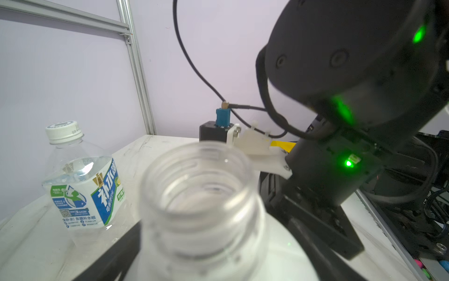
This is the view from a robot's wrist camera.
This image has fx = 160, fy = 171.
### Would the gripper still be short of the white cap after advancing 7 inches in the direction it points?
no

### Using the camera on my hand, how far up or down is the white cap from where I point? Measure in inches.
0.4 inches up

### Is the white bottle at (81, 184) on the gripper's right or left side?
left

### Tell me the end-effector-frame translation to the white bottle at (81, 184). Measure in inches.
6.6 inches left, 1.7 inches down, 3.3 inches forward

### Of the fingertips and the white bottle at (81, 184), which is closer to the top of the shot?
the white bottle at (81, 184)

